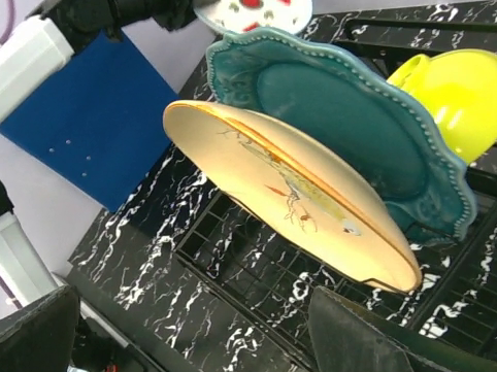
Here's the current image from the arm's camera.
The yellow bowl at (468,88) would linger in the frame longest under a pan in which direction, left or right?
right
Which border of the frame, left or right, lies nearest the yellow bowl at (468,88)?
right
